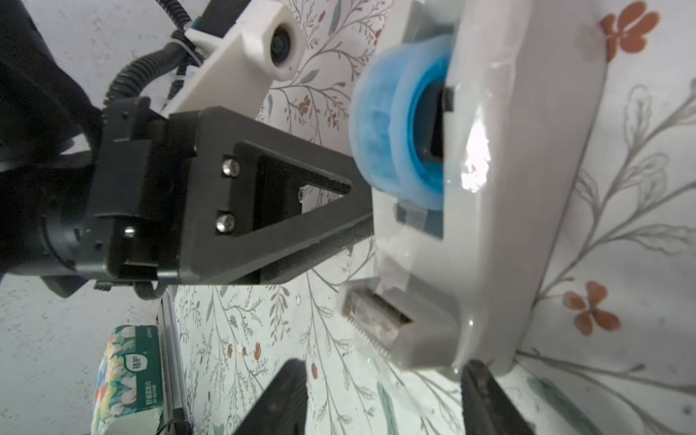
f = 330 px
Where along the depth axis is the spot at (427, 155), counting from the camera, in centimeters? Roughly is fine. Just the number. 9
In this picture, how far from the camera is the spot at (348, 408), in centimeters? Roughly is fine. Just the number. 17
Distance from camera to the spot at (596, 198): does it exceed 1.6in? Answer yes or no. Yes
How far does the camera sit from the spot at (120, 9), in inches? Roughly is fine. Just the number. 15
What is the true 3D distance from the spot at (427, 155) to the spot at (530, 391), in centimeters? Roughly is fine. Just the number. 8
